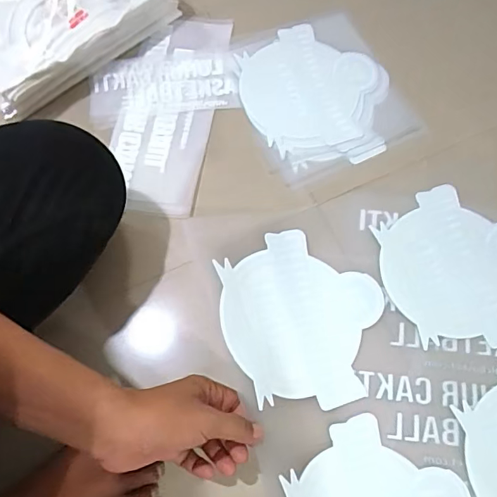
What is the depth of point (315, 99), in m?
0.614
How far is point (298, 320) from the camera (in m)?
0.490
